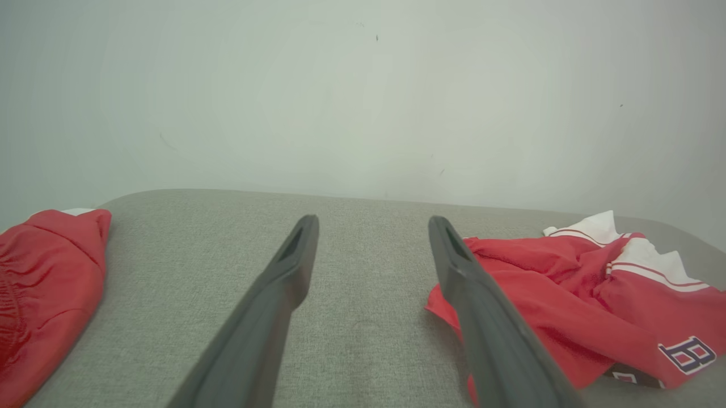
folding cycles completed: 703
### The surface at 402,302 — depth? Answer in a sentence.
By my estimate, the surface at 402,302 is 9.8 inches from the camera.

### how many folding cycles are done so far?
703 cycles

### What depth would a depth sensor at the camera report for the garment at 568,300? Answer in a sentence.
In this image, the depth of the garment at 568,300 is roughly 8.4 inches.

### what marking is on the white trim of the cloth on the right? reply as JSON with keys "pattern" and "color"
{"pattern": "thin stripe", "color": "red"}

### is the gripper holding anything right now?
No, there's nothing between the fingers.

### Tell me how far into the scene the surface at 168,222 sits, measured from the camera. Answer in a sentence.
From the lens, the surface at 168,222 is about 13.0 inches away.

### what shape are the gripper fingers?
They're long and narrow with rounded tips.

